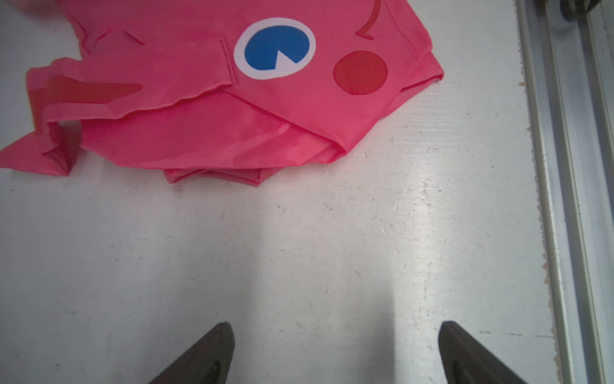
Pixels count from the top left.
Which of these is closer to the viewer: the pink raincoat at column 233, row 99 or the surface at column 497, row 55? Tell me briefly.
the pink raincoat at column 233, row 99
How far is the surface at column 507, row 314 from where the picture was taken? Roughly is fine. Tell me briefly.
Roughly 130 millimeters.
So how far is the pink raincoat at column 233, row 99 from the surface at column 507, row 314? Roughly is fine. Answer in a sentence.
My estimate is 212 millimeters.
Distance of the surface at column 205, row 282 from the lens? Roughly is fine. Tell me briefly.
Looks like 140 millimeters.
